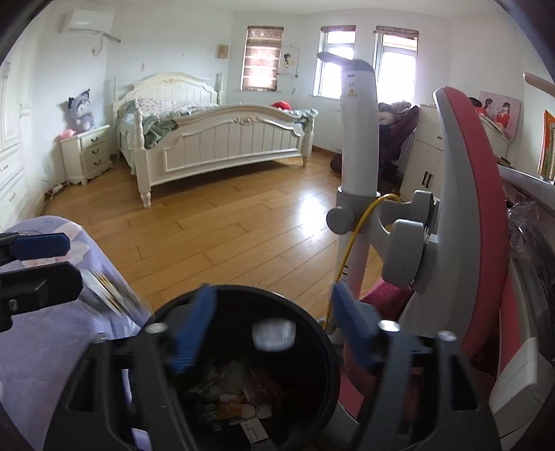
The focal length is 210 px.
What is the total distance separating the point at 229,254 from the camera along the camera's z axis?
1.061 meters

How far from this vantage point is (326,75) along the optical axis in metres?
2.712

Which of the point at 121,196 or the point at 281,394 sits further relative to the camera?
the point at 121,196

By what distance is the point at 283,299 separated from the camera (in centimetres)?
31.8

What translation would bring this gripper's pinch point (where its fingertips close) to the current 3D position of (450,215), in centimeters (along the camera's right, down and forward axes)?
(18.6, -5.4, 3.6)

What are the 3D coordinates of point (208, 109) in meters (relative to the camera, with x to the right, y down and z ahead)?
(-0.479, -0.920, 1.366)

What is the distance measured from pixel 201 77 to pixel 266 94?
1.216 meters

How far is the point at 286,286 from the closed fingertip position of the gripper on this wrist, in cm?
81.6

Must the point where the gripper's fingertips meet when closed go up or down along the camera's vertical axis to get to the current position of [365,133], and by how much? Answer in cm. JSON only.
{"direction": "up", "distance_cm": 20.8}

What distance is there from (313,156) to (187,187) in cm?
199.4

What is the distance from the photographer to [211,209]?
142.9cm

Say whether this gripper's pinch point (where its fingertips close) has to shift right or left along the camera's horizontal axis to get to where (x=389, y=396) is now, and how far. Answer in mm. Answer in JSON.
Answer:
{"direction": "right", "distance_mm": 33}

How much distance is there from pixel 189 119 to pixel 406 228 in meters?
1.546

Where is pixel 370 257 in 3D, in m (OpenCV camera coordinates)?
(0.570, 0.149, 1.140)

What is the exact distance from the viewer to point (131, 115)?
1.995m

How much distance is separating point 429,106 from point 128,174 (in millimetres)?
3168

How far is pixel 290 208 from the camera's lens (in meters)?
1.544

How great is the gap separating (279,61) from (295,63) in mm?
311

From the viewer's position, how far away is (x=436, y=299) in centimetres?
17.9

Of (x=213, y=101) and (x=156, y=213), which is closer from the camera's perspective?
(x=156, y=213)

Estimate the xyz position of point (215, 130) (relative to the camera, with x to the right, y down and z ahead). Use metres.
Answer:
(-0.445, -0.798, 1.511)

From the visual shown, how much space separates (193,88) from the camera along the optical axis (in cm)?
276.9

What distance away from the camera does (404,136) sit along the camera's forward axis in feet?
6.189

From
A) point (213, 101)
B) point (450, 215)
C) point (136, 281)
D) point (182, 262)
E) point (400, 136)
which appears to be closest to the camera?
point (450, 215)

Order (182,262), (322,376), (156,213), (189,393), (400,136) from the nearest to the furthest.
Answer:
(322,376) < (189,393) < (182,262) < (156,213) < (400,136)

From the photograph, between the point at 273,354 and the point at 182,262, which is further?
the point at 182,262

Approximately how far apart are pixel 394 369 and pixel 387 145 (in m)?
2.392
